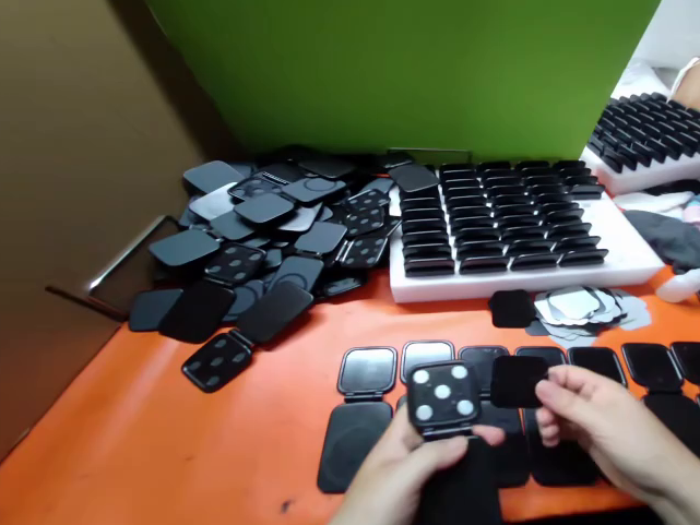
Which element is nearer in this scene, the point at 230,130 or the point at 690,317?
the point at 690,317

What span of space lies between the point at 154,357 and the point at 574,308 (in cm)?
47.4

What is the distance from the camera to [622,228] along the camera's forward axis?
0.399m

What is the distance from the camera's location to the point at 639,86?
1.924 feet

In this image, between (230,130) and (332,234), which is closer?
(332,234)

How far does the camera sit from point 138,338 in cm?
50.3

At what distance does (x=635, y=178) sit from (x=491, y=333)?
45.4cm

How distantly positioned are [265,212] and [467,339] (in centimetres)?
33.0

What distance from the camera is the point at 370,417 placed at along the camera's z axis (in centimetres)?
38.1

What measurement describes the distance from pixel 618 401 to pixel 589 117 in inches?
20.42

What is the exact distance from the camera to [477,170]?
0.500 m

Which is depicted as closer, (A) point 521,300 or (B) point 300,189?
(A) point 521,300

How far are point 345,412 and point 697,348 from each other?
406mm

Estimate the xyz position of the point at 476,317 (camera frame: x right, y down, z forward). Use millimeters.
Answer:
(154, 94, 427)

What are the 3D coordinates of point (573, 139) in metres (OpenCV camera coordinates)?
(0.371, -0.274, 0.477)

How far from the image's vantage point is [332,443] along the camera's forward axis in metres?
0.378

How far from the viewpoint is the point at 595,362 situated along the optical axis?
13.93 inches

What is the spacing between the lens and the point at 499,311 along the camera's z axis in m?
0.412

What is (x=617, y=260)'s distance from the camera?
1.234 ft

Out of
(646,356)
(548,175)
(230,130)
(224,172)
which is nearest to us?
(646,356)

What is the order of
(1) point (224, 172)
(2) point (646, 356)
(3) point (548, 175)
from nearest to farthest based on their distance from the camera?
(2) point (646, 356)
(3) point (548, 175)
(1) point (224, 172)

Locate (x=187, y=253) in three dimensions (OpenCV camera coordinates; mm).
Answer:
(-183, -21, 495)

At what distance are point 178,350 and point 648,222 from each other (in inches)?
25.58
